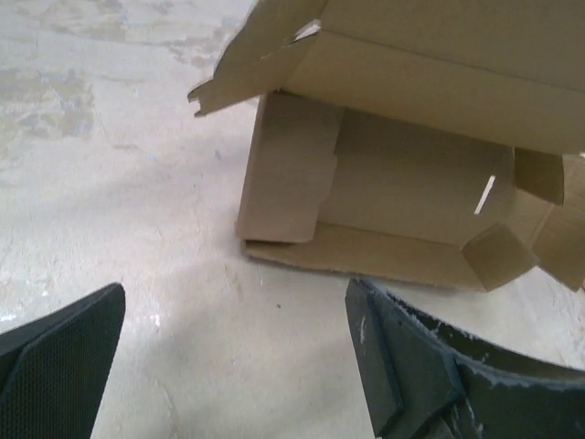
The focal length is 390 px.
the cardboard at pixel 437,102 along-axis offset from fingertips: 74mm
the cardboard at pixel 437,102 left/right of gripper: right
